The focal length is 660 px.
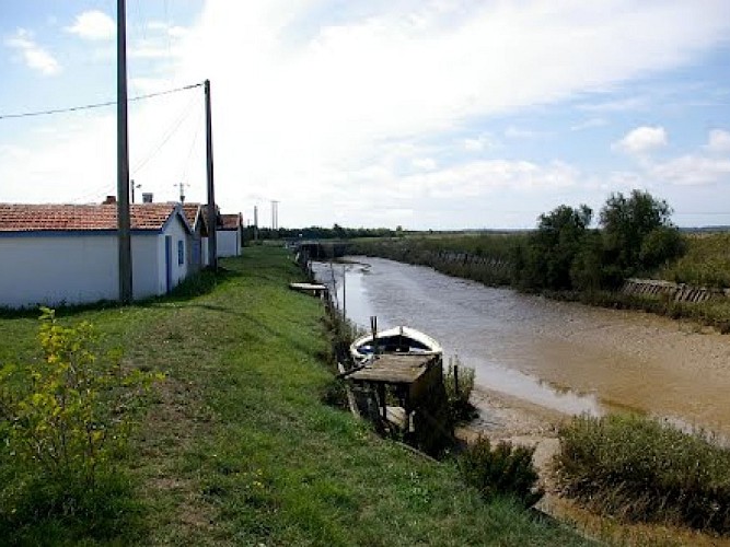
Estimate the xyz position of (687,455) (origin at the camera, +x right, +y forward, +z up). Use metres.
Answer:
(4.75, 9.61, -2.68)

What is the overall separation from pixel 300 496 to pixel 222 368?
5.17 m

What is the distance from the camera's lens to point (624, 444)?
10041mm

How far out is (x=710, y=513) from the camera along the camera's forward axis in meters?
8.89

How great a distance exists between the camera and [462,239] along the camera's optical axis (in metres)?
75.6

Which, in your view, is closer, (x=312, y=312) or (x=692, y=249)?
(x=312, y=312)

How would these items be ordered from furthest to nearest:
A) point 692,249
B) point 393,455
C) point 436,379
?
point 692,249, point 436,379, point 393,455

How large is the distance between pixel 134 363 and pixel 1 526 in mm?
5510

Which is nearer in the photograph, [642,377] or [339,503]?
[339,503]

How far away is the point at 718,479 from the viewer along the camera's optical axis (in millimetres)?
9079

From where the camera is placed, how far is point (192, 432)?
7971 mm

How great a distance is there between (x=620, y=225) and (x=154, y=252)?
27889 millimetres

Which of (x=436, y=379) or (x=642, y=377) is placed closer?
(x=436, y=379)

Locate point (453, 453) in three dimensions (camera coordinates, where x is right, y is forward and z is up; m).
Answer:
(1.49, 11.05, -3.02)

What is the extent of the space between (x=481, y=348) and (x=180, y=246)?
11945 mm

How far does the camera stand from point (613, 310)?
3369cm

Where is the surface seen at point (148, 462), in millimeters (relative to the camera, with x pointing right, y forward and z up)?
(-2257, 6908, -1967)

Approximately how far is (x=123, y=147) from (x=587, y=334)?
19.4 meters

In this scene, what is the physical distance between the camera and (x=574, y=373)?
20032 mm

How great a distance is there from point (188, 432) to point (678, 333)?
2328cm

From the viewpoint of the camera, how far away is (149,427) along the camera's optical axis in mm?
7851

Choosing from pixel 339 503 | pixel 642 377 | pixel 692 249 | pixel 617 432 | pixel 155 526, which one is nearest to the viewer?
pixel 155 526

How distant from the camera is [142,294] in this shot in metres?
21.0
